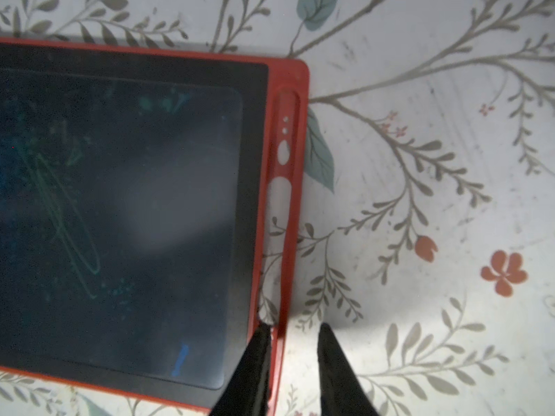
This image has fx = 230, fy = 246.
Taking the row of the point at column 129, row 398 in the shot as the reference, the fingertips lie above it.
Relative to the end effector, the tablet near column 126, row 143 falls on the left.
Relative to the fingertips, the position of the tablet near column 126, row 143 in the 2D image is higher.
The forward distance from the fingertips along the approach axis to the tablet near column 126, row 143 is 3.3 centimeters.
